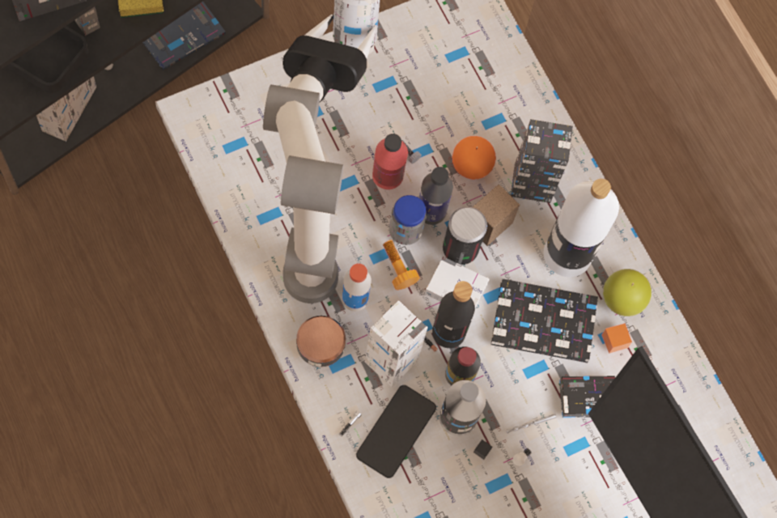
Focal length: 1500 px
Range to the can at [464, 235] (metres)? about 2.56 metres
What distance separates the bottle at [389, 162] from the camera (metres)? about 2.61 metres
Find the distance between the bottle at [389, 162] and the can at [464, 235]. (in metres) about 0.19 metres
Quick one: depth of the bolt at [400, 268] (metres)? about 2.62 metres
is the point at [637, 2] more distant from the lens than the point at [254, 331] no
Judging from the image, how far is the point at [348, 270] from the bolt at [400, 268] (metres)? about 0.12 metres
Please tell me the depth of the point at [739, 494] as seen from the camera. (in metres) about 2.56 metres
